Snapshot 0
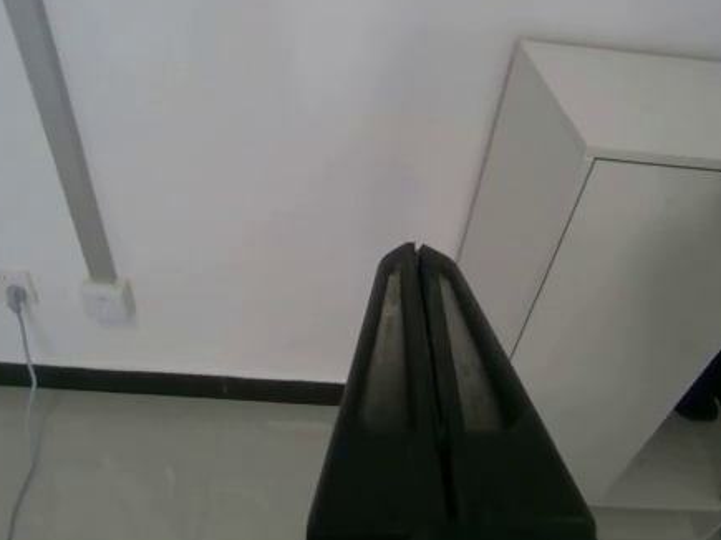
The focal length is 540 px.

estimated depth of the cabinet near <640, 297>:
54.6 cm
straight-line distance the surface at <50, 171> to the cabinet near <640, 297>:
77.2 cm
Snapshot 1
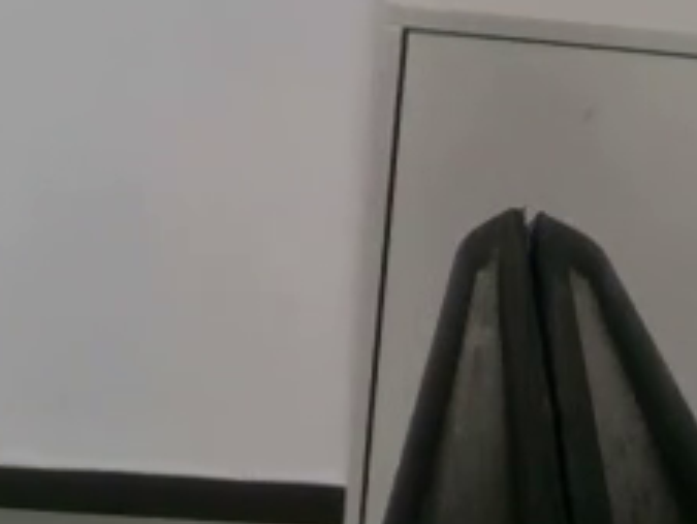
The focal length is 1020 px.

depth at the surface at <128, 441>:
103.2 cm
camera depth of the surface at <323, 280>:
87.8 cm
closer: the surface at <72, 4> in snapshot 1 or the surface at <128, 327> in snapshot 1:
the surface at <72, 4> in snapshot 1
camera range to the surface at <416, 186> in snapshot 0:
78.4 cm
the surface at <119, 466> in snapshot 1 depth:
105.7 cm
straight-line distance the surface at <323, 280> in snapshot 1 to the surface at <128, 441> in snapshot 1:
29.9 cm
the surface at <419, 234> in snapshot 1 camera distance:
47.1 cm
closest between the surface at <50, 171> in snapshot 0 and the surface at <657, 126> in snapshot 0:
the surface at <657, 126> in snapshot 0
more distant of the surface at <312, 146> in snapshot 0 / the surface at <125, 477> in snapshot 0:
the surface at <125, 477> in snapshot 0
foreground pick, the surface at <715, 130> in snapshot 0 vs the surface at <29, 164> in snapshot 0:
the surface at <715, 130> in snapshot 0
